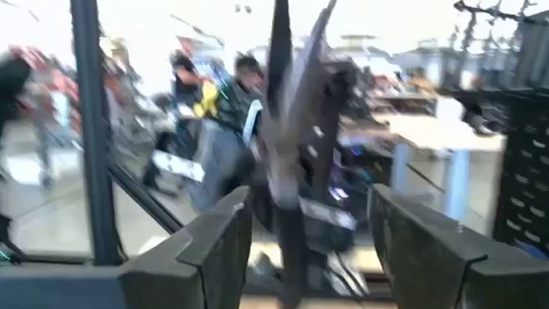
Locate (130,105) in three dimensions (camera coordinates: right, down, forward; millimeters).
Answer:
(-1646, -560, 3653)

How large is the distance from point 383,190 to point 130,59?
13.201ft

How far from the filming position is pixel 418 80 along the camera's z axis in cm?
383.9

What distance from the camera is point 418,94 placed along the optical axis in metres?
3.660

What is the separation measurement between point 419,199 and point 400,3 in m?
2.336

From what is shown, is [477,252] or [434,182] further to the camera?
[434,182]

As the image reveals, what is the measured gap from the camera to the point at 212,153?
0.246 m

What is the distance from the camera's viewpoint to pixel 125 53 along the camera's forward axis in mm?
3588

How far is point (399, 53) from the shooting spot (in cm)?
380.2

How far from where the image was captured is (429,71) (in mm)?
3836

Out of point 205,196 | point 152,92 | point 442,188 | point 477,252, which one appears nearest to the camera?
point 477,252

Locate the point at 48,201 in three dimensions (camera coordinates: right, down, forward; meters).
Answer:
(-1.957, 0.406, 2.776)

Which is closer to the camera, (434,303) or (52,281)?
(52,281)

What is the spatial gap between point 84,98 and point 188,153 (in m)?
0.338

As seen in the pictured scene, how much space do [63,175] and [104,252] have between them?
3.470 metres

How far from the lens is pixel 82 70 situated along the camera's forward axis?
0.488 metres

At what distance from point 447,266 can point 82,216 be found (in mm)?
2876

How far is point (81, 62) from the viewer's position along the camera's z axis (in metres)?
0.484

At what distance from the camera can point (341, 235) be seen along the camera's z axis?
9.73 inches

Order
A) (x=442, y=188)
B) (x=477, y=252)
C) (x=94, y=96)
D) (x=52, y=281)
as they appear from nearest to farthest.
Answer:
(x=52, y=281)
(x=477, y=252)
(x=94, y=96)
(x=442, y=188)

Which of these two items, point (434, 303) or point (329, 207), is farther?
point (329, 207)

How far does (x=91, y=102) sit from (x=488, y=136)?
204.3cm

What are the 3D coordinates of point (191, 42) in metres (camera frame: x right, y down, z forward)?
(-0.938, -1.270, 3.603)
